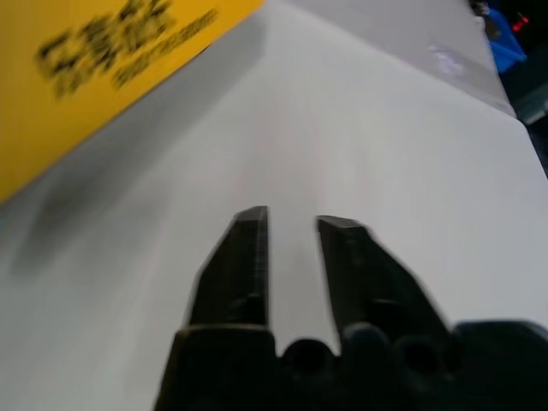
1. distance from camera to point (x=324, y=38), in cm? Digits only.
26.4
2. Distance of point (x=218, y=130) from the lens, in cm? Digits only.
18.2
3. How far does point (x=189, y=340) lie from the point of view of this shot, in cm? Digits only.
6.0
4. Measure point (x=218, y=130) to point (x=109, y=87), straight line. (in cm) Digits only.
6.7
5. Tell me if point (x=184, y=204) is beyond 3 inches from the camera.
Yes.
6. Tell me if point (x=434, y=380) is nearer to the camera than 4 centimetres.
No.
